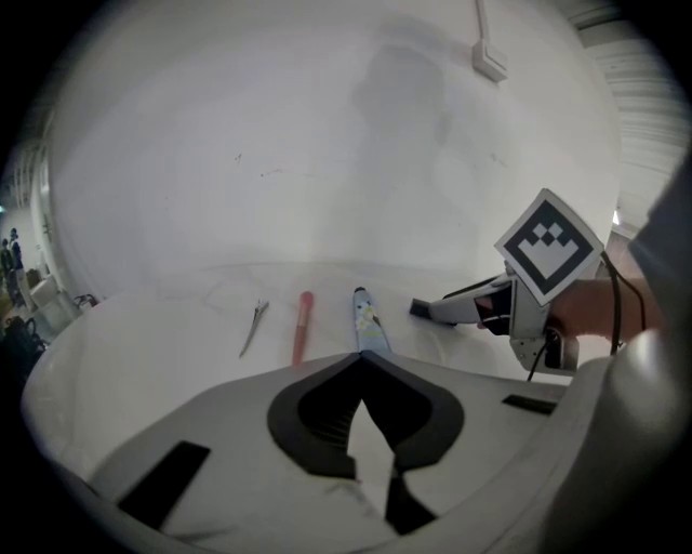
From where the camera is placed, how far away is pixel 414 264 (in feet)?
1.211

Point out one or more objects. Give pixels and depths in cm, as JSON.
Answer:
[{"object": "blue tube", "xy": [366, 322], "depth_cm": 18.2}]

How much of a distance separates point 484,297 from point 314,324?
7.38 inches

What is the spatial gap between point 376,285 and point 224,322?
241 mm

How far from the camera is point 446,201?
0.310 metres

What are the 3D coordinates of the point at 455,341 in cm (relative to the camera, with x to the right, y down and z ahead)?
(14.0, 8.8, 18.7)

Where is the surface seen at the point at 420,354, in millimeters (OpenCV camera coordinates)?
(79, 90, 167)

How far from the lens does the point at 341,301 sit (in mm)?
237

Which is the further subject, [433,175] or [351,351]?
[433,175]

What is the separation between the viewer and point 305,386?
6.1cm

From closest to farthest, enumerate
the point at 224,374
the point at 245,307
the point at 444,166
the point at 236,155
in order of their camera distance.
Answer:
the point at 224,374 < the point at 245,307 < the point at 236,155 < the point at 444,166

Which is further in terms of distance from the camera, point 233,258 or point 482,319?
point 233,258

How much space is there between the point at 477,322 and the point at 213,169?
0.504 m

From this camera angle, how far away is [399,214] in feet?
1.051

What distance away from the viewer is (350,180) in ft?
0.940

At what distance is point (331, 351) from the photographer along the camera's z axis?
161 mm

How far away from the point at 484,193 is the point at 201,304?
0.595 metres

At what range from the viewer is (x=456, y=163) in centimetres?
27.4
